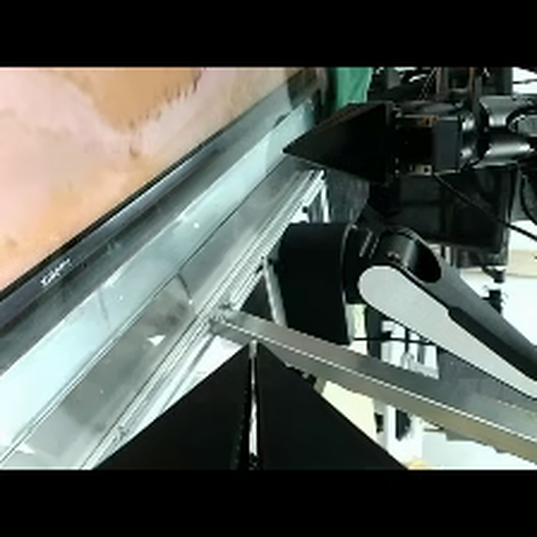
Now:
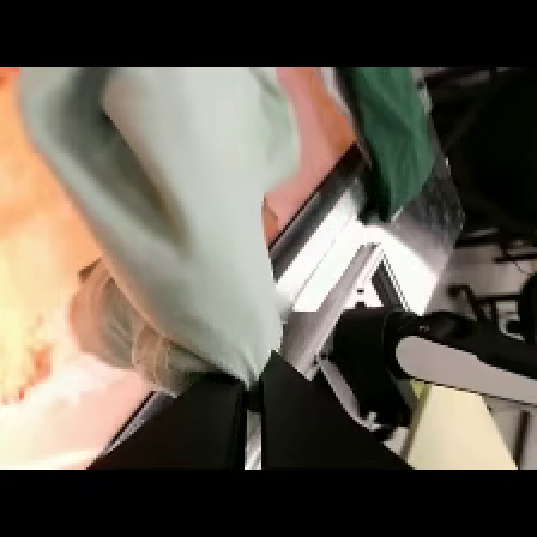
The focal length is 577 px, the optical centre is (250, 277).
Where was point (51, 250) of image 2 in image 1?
out of view
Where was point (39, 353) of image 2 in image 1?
out of view
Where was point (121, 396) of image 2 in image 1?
[57, 233]
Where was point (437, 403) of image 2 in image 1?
hidden
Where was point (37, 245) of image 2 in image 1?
out of view
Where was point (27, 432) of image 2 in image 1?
out of view
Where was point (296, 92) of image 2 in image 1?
out of view
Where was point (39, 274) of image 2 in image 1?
out of view
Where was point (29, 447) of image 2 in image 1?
out of view
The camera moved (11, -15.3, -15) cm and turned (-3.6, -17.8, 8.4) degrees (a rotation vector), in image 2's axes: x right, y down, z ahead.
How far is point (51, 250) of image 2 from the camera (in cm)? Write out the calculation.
Match in image 1: out of view, so can't triangulate
Estimated depth ≈ 47.6 cm
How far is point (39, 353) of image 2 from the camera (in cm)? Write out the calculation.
Match in image 1: out of view, so can't triangulate
Estimated depth ≈ 47.3 cm
